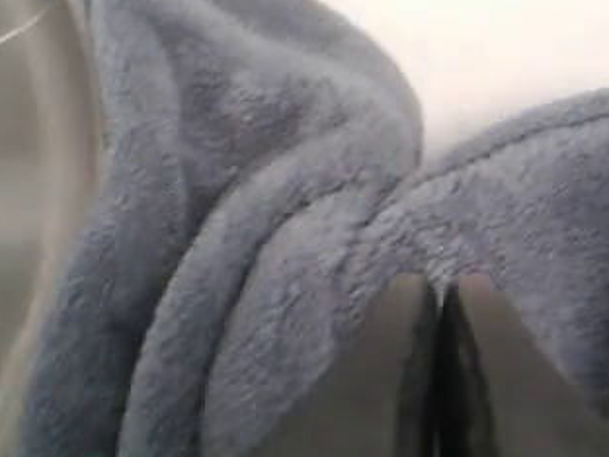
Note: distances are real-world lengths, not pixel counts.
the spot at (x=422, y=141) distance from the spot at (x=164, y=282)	7.5cm
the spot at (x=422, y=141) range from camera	25.7cm
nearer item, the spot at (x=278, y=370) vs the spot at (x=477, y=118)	The spot at (x=278, y=370)
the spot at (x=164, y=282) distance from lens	24.8cm
